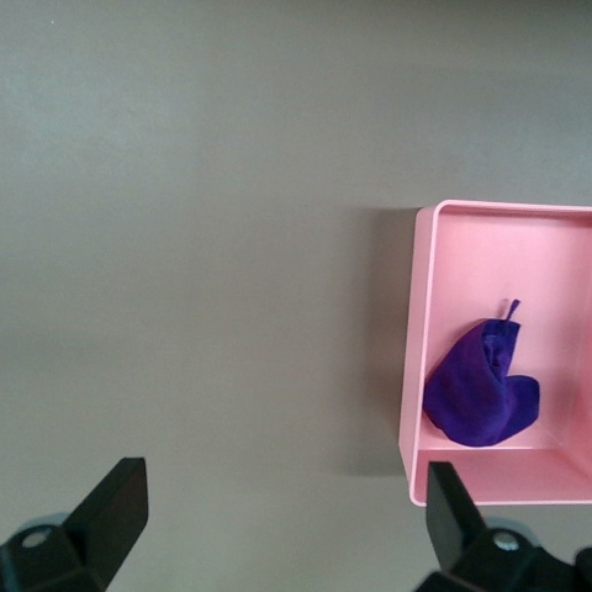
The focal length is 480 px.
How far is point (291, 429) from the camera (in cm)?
58.7
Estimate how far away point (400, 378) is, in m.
0.583
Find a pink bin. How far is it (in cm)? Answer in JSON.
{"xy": [413, 345], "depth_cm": 53.0}
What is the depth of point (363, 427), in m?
0.593
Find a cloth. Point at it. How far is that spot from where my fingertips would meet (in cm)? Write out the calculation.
Where the fingertips would meet: at (292, 471), depth: about 16.4 cm
Cloth: at (479, 395), depth: about 52.8 cm
Forward = object depth - fingertip depth = 52.8 - 16.4 = 36.4 cm
Right of the fingertips: about 18.3 cm
Down from the fingertips: about 4.8 cm
Straight-line distance = sqrt(forward^2 + right^2 + down^2) = sqrt(36.4^2 + 18.3^2 + 4.8^2) = 41.0 cm
